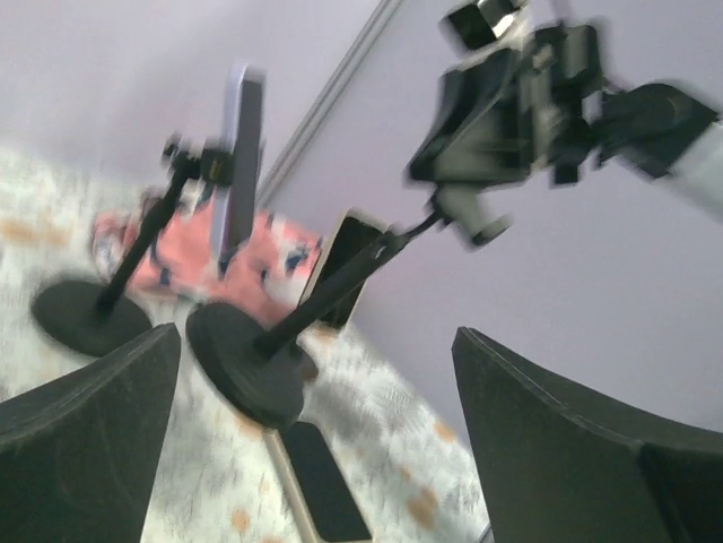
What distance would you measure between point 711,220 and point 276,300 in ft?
2.017

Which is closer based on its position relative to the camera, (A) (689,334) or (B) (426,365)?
(A) (689,334)

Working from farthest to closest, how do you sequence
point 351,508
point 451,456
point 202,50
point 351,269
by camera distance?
point 202,50, point 451,456, point 351,508, point 351,269

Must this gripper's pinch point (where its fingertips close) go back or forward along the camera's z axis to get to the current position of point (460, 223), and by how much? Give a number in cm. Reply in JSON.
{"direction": "forward", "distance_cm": 19.4}

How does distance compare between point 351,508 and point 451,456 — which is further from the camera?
point 451,456

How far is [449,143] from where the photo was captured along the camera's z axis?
33.9cm

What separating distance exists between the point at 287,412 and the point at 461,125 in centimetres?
23.3

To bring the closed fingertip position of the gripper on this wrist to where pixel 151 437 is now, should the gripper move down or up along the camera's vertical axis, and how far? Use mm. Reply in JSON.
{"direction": "down", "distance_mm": 22}

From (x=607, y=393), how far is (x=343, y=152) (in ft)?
2.035

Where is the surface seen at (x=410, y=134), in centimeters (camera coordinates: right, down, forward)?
(8.8, -25.3, 90.7)

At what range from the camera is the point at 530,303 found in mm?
804

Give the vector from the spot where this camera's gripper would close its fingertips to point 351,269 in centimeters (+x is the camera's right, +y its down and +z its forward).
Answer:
(0.6, -2.1, 18.6)

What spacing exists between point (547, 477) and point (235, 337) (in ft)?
0.910

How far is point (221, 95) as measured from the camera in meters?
0.823

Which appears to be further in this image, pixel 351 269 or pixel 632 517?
pixel 351 269

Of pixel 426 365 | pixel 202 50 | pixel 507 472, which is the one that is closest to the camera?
pixel 507 472

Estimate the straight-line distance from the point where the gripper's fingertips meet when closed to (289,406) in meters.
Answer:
0.204

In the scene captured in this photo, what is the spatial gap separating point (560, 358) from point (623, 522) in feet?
2.524

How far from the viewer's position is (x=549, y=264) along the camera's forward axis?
79.5 centimetres

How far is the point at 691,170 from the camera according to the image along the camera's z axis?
403 mm

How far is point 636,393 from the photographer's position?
0.736 m

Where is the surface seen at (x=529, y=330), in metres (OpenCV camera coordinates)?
(0.268, 0.096, 0.802)

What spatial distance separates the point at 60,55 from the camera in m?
0.596

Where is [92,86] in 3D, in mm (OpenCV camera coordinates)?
(-377, -258, 650)

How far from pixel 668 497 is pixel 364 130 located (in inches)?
36.89

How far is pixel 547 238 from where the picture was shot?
79.8 centimetres

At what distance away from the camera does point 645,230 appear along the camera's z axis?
73.9 cm
